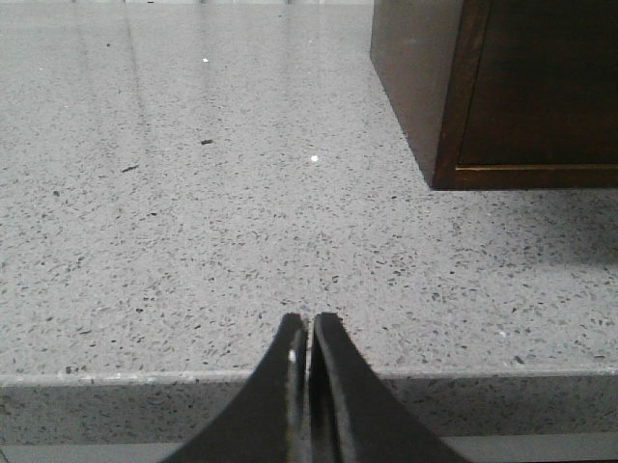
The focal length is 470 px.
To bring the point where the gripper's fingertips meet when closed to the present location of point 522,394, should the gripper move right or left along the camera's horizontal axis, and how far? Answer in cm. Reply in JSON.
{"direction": "right", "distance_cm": 7.7}

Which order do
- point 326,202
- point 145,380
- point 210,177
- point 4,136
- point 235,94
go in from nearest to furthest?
point 145,380 → point 326,202 → point 210,177 → point 4,136 → point 235,94

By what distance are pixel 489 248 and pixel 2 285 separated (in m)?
0.219

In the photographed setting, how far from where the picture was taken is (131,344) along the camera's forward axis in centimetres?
18.1

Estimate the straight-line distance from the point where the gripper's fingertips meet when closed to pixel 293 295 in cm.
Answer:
8.5

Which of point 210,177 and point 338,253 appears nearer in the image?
point 338,253

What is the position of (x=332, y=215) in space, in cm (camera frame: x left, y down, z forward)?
(-1.2, 0.2, 24.8)

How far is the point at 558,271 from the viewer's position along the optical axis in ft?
0.693

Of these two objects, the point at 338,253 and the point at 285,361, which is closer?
the point at 285,361

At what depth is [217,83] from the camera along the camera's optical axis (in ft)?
1.376

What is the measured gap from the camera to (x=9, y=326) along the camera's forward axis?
190 mm

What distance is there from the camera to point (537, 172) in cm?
25.8

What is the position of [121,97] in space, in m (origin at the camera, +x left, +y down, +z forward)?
(0.154, -0.094, 0.392)

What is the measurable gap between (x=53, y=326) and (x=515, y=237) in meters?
0.207

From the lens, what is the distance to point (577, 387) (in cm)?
17.2

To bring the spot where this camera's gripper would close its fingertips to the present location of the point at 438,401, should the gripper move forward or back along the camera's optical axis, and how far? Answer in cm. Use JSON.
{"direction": "forward", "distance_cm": 5.7}

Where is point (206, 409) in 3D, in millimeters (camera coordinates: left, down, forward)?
(38, 72, 176)

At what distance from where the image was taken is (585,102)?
0.237m

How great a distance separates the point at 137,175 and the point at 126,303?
109 millimetres

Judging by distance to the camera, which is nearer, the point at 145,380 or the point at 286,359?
the point at 286,359

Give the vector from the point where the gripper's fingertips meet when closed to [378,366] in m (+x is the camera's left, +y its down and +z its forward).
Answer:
(-0.025, 0.022, 0.056)

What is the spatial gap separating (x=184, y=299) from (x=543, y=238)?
0.553ft

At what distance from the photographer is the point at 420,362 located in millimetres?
173

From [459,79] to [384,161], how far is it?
7.8 centimetres

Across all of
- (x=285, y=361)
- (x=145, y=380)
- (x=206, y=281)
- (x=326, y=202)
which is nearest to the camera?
(x=285, y=361)

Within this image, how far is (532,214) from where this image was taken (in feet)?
0.808

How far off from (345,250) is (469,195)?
8.4 cm
